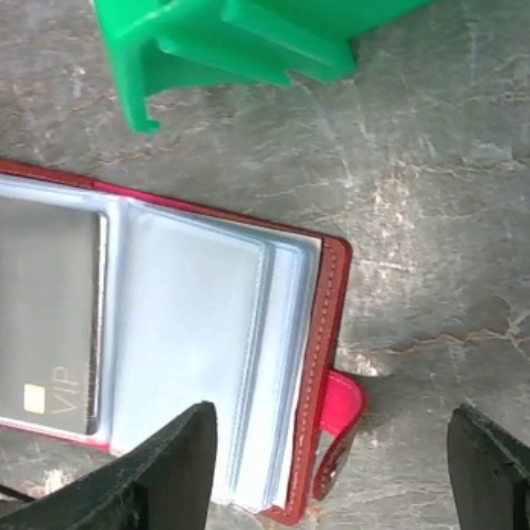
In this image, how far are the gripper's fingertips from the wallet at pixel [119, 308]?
4.1in
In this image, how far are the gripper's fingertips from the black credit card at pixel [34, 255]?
6.2in
